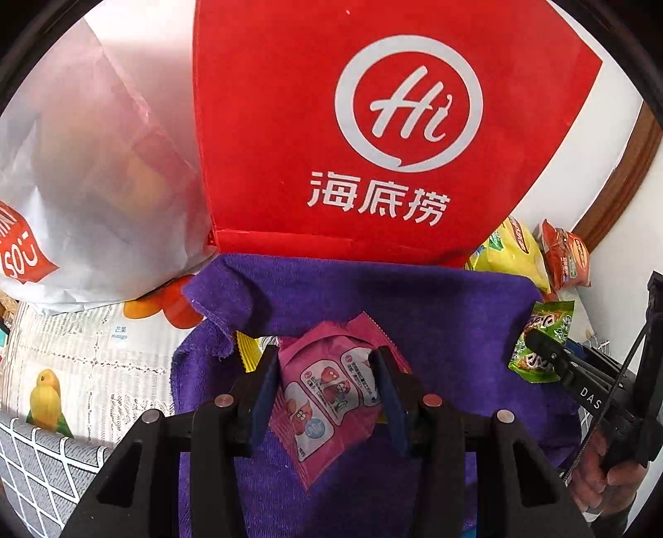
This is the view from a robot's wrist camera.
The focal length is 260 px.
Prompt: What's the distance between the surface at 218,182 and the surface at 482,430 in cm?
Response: Around 17.4cm.

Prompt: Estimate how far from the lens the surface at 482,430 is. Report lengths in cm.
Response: Roughly 6.1cm.

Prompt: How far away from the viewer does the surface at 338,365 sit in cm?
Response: Roughly 10.4cm.

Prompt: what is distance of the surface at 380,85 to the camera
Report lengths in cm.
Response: It's about 9.3cm away.

